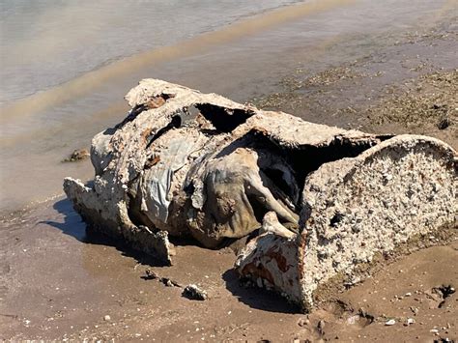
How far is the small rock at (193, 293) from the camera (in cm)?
555.5
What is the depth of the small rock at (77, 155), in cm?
958.6
